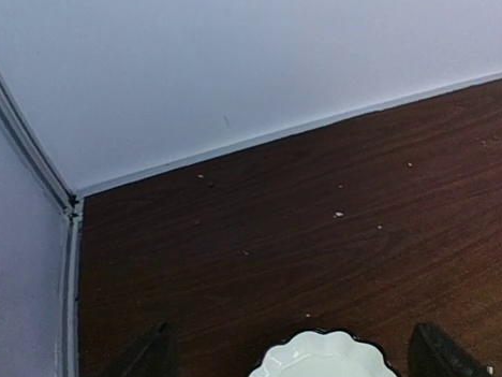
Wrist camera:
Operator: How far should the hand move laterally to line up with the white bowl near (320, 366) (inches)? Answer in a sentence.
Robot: That's 1.0 in to the right.
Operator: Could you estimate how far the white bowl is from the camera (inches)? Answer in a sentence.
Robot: I'd estimate 12.1 in.
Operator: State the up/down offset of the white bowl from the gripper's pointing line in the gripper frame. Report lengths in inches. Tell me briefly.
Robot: Around 8.8 in down, I think.
